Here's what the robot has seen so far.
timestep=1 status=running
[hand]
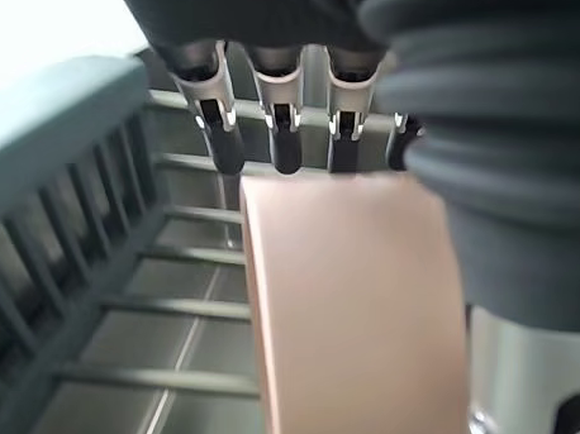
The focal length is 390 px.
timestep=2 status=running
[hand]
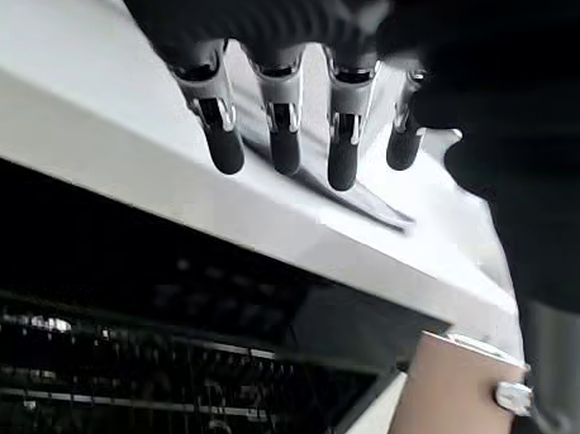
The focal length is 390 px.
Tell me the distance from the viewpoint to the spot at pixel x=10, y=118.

~18.6 centimeters.

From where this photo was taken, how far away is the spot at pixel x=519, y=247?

~8.2 centimeters.

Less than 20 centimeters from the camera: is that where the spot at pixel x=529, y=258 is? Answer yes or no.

Yes.

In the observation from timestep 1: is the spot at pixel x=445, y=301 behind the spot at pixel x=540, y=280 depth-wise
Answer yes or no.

Yes.

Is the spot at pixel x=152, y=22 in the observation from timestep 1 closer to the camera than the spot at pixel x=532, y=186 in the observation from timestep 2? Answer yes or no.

No.

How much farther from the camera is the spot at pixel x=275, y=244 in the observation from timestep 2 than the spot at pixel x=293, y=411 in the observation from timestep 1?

17.7 centimeters.

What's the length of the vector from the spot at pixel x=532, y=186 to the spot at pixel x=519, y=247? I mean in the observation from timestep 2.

~2.0 centimeters.

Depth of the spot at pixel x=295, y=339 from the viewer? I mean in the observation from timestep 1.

~6.9 centimeters.

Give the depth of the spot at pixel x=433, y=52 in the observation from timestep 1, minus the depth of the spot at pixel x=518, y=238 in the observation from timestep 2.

-2.9 centimeters.

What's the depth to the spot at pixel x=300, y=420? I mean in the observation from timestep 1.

~6.8 centimeters.

